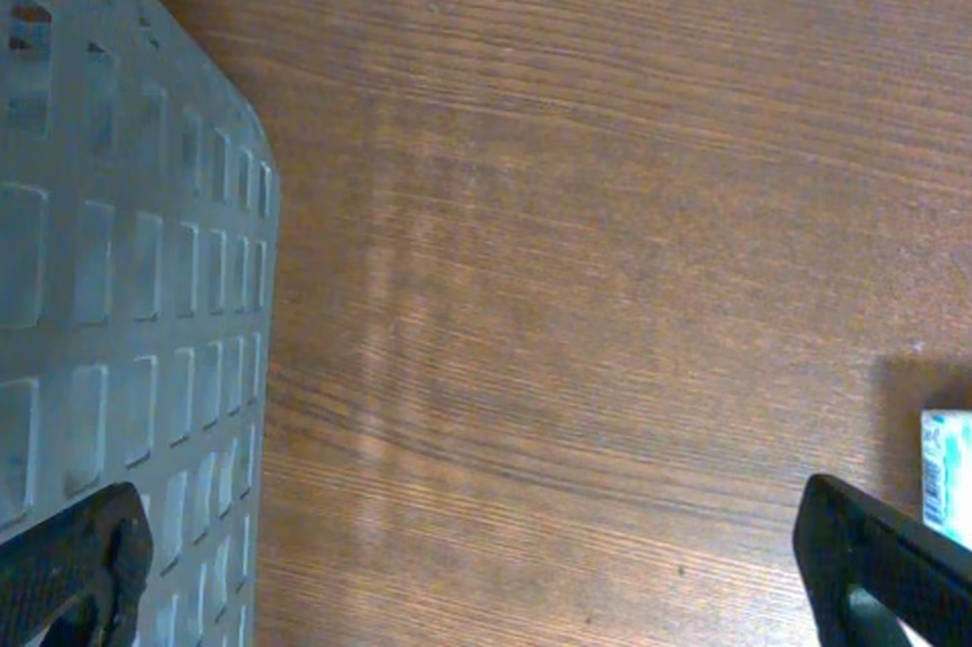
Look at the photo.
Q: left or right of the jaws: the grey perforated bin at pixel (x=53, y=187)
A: left
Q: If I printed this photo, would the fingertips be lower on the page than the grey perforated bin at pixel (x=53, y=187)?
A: yes
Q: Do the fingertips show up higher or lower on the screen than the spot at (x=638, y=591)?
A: higher
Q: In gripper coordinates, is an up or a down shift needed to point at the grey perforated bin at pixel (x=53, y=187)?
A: up
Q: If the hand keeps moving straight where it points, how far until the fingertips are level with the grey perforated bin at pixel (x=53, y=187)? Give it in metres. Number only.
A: 0.056
